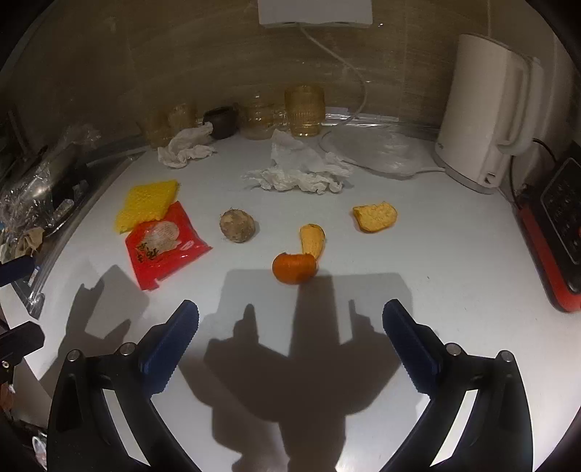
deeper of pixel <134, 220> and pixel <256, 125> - pixel <256, 125>
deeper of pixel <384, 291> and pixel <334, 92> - pixel <334, 92>
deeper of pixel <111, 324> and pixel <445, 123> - pixel <445, 123>
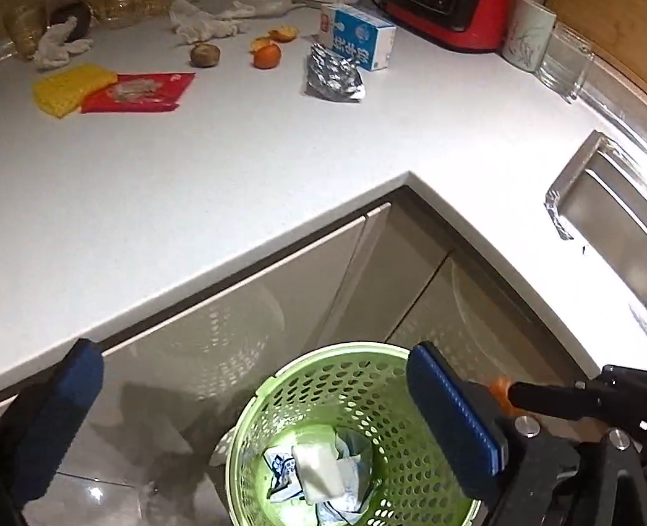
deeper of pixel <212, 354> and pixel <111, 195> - pixel <212, 354>
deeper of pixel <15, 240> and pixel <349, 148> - pixel <349, 148>
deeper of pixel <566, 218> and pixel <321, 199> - pixel <566, 218>
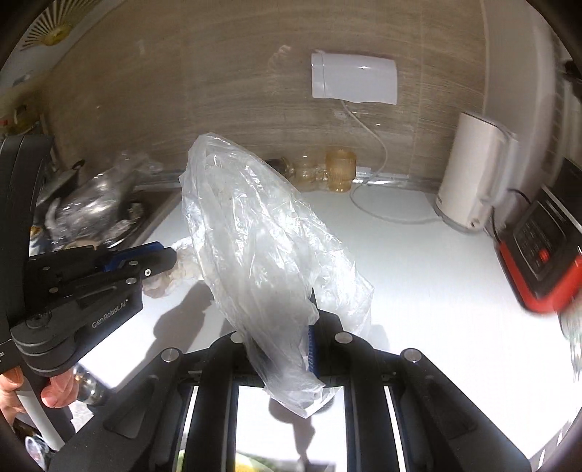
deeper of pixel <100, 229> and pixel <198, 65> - pixel <198, 65>
